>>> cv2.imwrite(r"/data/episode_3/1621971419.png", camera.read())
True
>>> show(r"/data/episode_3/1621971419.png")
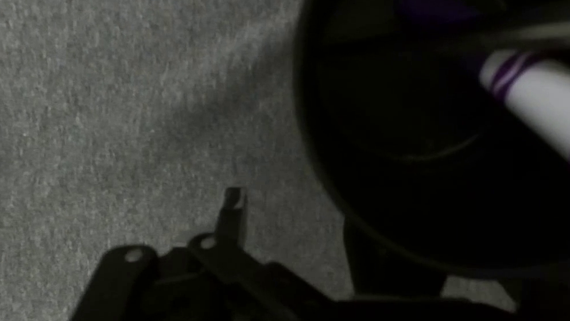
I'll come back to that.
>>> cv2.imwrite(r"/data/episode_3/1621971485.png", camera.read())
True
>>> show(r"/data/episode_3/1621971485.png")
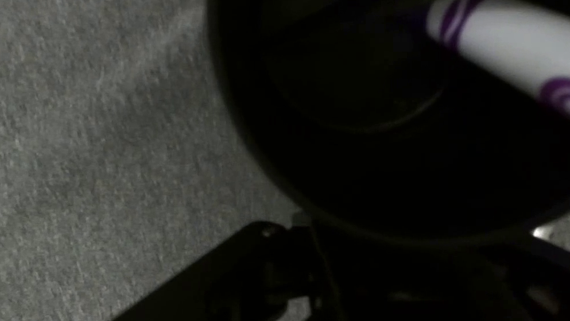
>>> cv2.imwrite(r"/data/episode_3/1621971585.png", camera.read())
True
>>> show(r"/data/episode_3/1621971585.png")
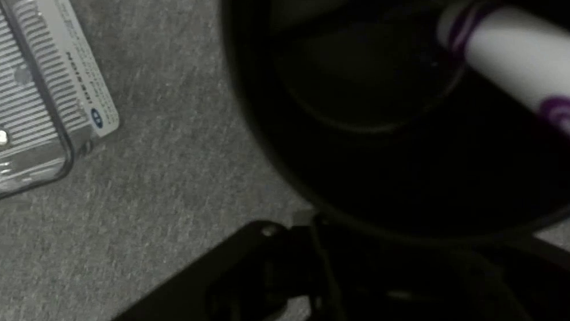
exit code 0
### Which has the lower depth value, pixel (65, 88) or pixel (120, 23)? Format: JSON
{"estimate": "pixel (65, 88)"}

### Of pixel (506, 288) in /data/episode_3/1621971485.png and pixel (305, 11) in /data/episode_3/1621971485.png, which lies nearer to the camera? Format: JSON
{"estimate": "pixel (506, 288) in /data/episode_3/1621971485.png"}

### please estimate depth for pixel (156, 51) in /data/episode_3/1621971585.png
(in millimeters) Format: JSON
{"estimate_mm": 221}

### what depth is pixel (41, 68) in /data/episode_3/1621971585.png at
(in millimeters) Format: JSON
{"estimate_mm": 153}

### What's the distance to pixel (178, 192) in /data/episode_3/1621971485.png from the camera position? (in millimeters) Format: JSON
{"estimate_mm": 191}

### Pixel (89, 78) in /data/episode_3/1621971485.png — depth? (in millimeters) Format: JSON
{"estimate_mm": 175}

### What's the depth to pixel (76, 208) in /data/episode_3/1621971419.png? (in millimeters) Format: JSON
{"estimate_mm": 206}

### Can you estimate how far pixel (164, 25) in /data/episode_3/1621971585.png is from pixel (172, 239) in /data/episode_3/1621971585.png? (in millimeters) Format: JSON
{"estimate_mm": 119}

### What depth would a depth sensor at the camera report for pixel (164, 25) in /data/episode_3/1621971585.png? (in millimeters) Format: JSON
{"estimate_mm": 218}

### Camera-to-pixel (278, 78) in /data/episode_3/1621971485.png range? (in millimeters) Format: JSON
{"estimate_mm": 165}

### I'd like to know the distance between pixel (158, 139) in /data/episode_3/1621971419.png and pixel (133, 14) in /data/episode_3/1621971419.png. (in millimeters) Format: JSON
{"estimate_mm": 56}

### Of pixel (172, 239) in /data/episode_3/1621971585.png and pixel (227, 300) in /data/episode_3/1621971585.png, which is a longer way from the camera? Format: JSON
{"estimate": "pixel (172, 239) in /data/episode_3/1621971585.png"}

